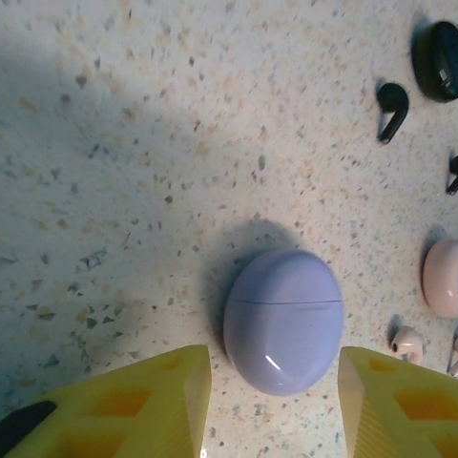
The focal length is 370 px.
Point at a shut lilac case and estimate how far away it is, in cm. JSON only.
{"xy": [283, 320], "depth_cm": 11.5}
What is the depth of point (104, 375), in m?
0.073
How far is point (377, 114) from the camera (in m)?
0.198
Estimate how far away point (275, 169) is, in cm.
14.3
